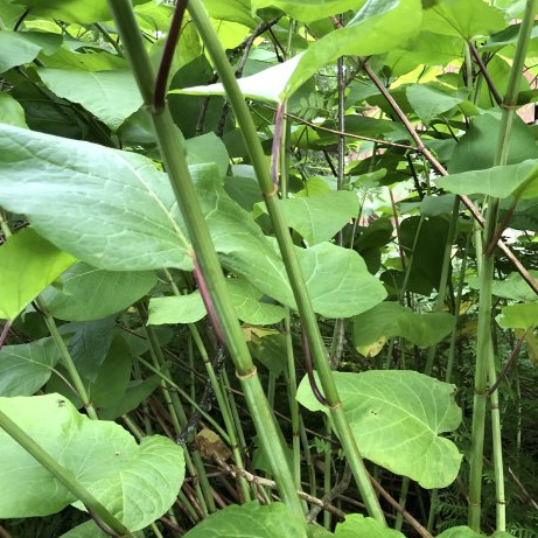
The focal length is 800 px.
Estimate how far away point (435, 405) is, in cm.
74.6
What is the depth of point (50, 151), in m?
0.558
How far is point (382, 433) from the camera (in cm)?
67.9
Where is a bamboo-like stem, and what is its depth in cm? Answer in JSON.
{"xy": [285, 252], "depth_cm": 57.1}
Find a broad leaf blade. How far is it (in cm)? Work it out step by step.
Location: (399, 421)
Edges: (305, 377), (460, 460)
Size in the image = sqrt((460 - 305)**2 + (460 - 377)**2) = 176 px
True size ~ 15.5 cm
Distance = focal length * true size / size in the image = 800 * 15.5 / 176 = 70.5 cm
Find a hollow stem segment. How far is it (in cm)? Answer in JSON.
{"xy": [197, 236], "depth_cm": 48.2}
